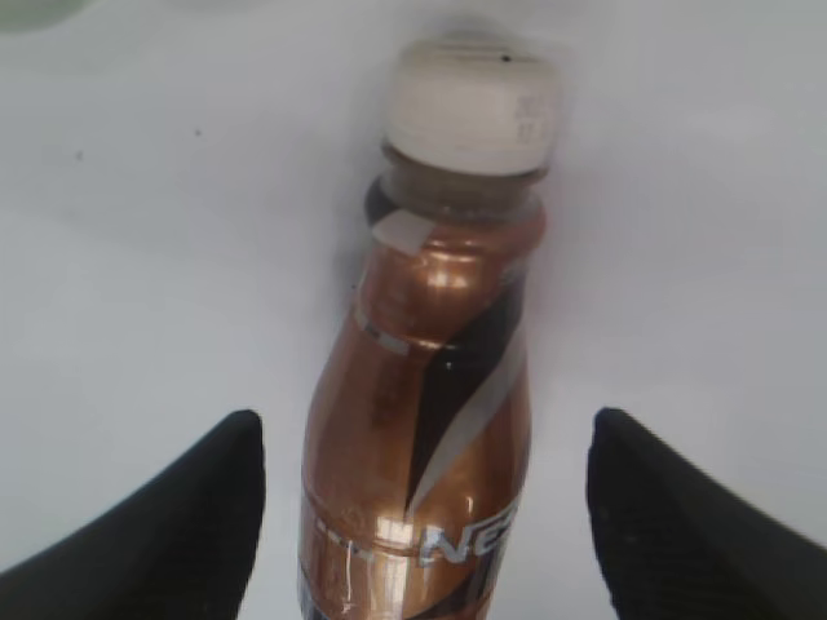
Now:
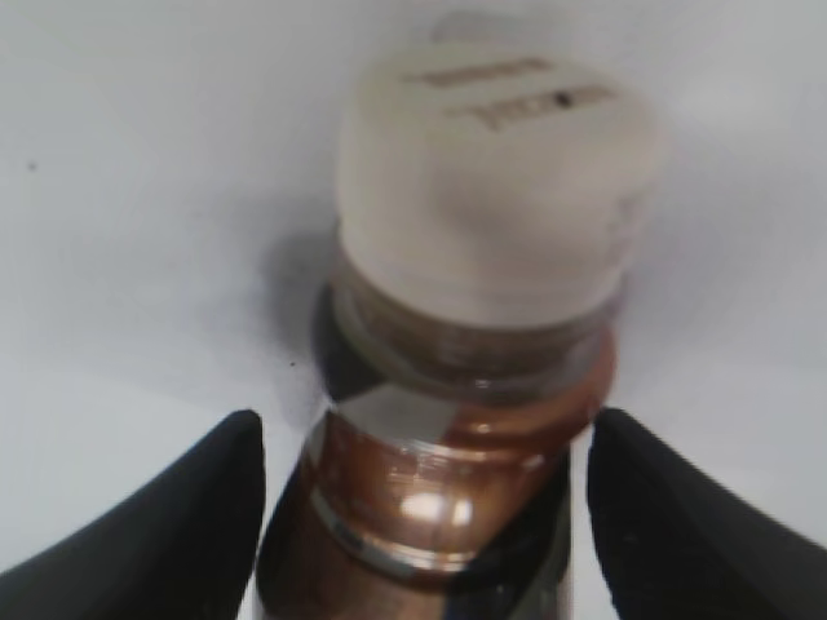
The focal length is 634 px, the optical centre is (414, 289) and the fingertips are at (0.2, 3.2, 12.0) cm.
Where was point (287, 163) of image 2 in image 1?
[359, 117]
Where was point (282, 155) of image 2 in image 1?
[356, 112]
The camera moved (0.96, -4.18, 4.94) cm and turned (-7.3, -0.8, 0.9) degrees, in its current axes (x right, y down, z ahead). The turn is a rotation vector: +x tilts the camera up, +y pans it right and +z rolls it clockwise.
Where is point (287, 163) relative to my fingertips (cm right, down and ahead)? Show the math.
In image 1: (359, 117)
Lens distortion: small
Corrected for the turn = (359, 117) rotated by (7.3, 0.8, -0.9) degrees = (362, 28)
Shift in y = 28 - 163 = -135 px
Pixels from centre = 28 - 289 = -261 px
Depth = (focal length * move down - pixels from centre * move ahead) / shift = (634 * (-4.18) - (-261) * 4.94) / (-135) = (-2650.12 - (-1289.34)) / (-135) = -1360.78 / (-135) = 10.1 cm
Right of the camera = (x - centre x) * depth / focal length = (287 - 414) * 10.1 / 634 = -2.0 cm
Down from the camera = (y - centre y) * depth / focal length = (163 - 289) * 10.1 / 634 = -2.0 cm
From the fingertips = (right, down, depth) - fingertips = (-2.0, -2.0, 10.1) - (0.2, 3.2, 12.0) = (-2.2, -5.2, -1.9) cm
Would closing now pinch that exact spot? no
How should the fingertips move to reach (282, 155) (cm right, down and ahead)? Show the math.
In image 1: (356, 112)
Lens distortion: small
Corrected for the turn = (356, 112) rotated by (7.3, 0.8, -0.9) degrees = (359, 22)
Shift in y = 22 - 155 = -133 px
Pixels from centre = 22 - 289 = -267 px
Depth = (focal length * move down - pixels from centre * move ahead) / shift = (634 * (-4.18) - (-267) * 4.94) / (-133) = (-2650.12 - (-1318.98)) / (-133) = -1331.14 / (-133) = 10.0 cm
Right of the camera = (x - centre x) * depth / focal length = (282 - 414) * 10.0 / 634 = -2.1 cm
Down from the camera = (y - centre y) * depth / focal length = (155 - 289) * 10.0 / 634 = -2.1 cm
From the fingertips = (right, down, depth) - fingertips = (-2.1, -2.1, 10.0) - (0.2, 3.2, 12.0) = (-2.3, -5.3, -2.0) cm
Would closing now pinch that exact spot? no
